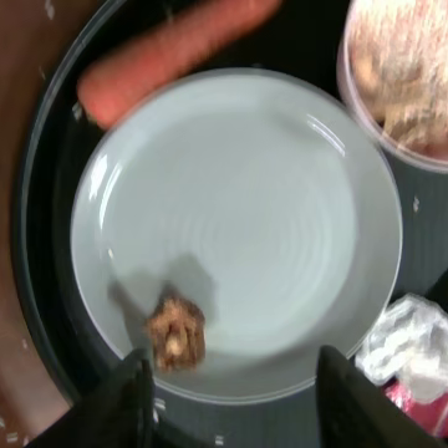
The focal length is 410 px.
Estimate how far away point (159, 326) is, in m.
0.22
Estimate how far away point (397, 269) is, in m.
0.24
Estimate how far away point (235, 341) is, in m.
0.25
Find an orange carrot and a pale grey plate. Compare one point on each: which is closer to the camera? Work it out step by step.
Orange carrot: at (174, 56), depth: about 21.1 cm
Pale grey plate: at (237, 212), depth: about 24.4 cm
Comparison: 21.1 < 24.4
Answer: orange carrot
